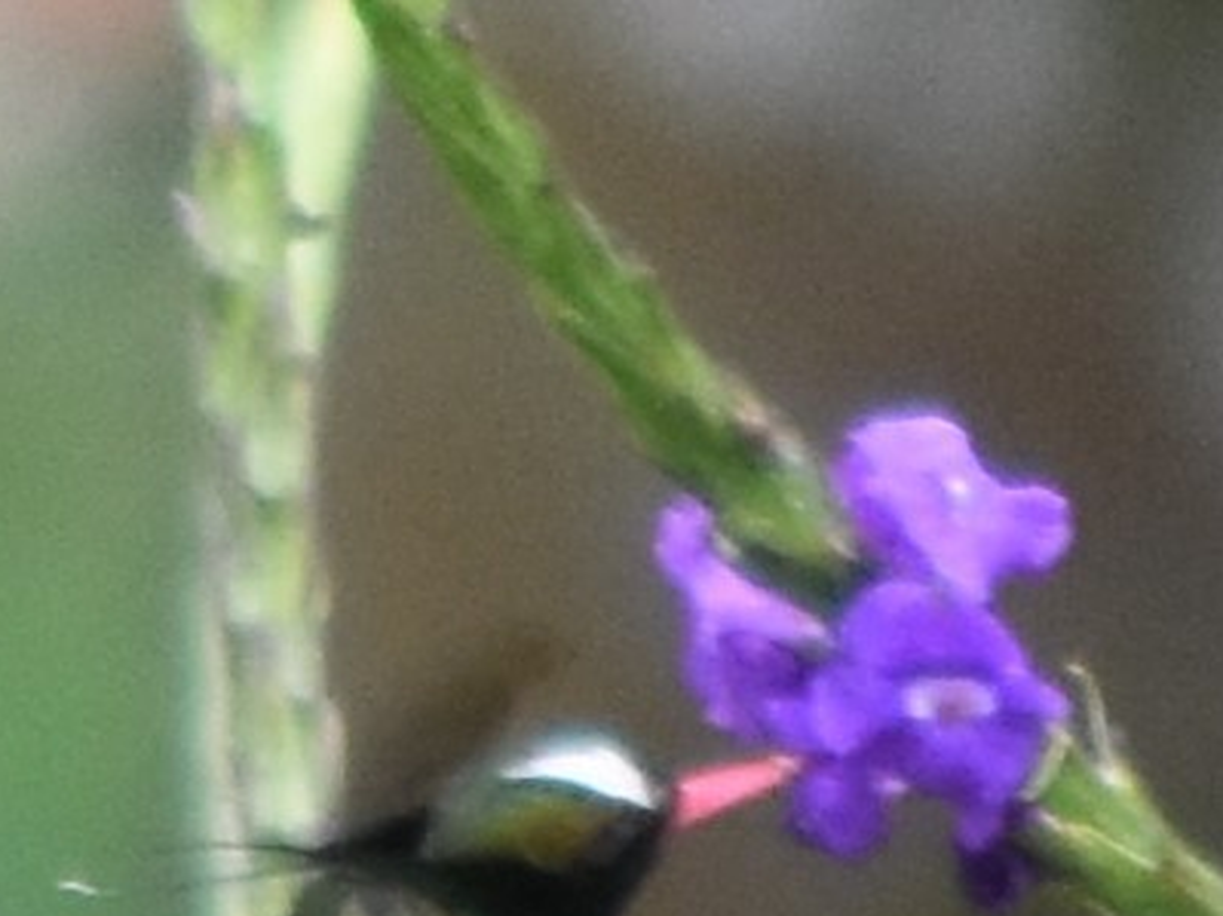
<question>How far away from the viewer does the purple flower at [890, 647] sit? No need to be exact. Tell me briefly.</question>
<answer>Looking through the camera, the purple flower at [890, 647] is about 0.26 meters away.</answer>
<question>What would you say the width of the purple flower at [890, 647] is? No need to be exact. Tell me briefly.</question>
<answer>The purple flower at [890, 647] measures 0.02 meters across.</answer>
